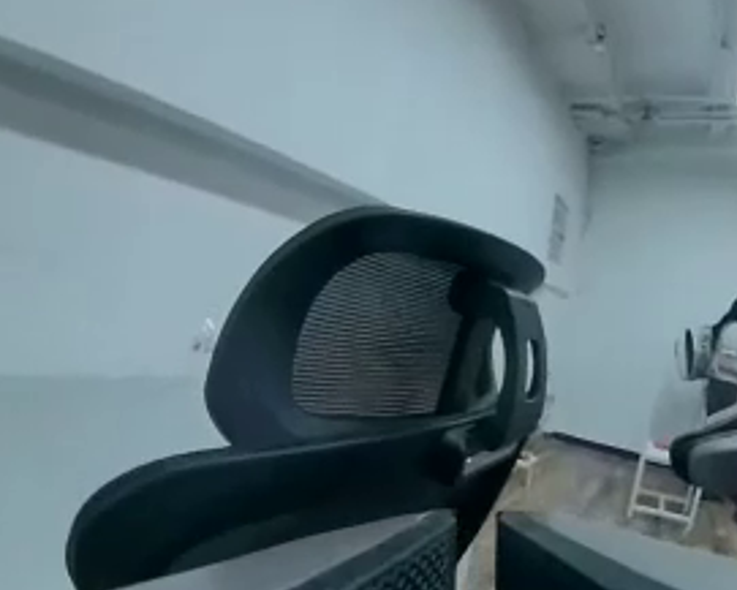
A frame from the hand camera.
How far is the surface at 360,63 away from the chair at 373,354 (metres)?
1.39m
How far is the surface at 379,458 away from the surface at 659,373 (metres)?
3.55m
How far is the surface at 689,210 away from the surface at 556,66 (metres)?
1.71m
